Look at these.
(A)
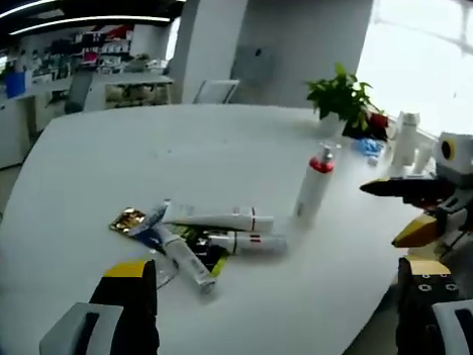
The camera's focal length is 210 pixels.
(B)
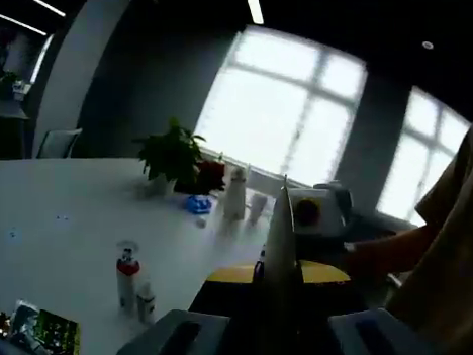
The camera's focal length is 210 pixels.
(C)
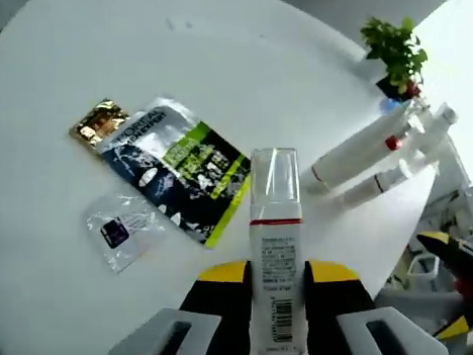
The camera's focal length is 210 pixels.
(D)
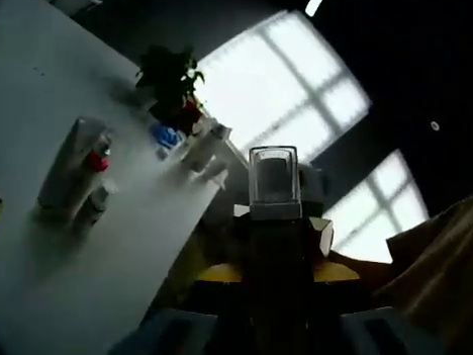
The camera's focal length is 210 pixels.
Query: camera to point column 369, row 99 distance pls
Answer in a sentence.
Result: The photo places point column 369, row 99 at a depth of 2188mm.
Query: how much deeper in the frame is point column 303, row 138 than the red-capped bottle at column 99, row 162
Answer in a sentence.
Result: Measured from the camera, point column 303, row 138 sits behind the red-capped bottle at column 99, row 162 by 2087mm.
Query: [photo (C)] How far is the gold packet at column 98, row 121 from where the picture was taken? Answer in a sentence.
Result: The distance between the lens and the gold packet at column 98, row 121 is 199mm.
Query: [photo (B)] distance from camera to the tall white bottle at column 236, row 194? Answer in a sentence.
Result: In camera coordinates, the tall white bottle at column 236, row 194 has a depth of 1009mm.
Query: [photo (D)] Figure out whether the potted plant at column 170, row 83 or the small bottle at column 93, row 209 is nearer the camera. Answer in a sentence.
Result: Comparing the small bottle at column 93, row 209 with the potted plant at column 170, row 83, the nearer to the camera is the small bottle.
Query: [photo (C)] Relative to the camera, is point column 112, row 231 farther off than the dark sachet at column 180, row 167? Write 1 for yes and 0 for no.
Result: 0
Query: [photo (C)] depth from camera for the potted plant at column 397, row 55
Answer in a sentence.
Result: The photo places the potted plant at column 397, row 55 at a depth of 594mm.
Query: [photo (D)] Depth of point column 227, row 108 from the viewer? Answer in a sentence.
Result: The camera sees point column 227, row 108 at a depth of 2329mm.
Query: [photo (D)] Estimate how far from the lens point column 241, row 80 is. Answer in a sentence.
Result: The camera is separated from point column 241, row 80 by 2266mm.
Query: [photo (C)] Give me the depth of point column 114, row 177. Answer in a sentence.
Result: In camera coordinates, point column 114, row 177 has a depth of 187mm.
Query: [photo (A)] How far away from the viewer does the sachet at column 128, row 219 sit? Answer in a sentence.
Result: Along the camera's viewing axis, the sachet at column 128, row 219 is 336mm out.
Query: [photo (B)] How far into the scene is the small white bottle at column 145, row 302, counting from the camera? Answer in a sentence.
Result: Along the camera's viewing axis, the small white bottle at column 145, row 302 is 315mm out.
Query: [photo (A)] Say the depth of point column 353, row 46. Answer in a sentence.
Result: In camera coordinates, point column 353, row 46 has a depth of 1907mm.
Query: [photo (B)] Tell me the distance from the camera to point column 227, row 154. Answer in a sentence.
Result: The distance from the camera to point column 227, row 154 comes out to 2505mm.
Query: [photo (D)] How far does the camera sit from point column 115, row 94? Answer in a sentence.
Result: The camera sees point column 115, row 94 at a depth of 751mm.
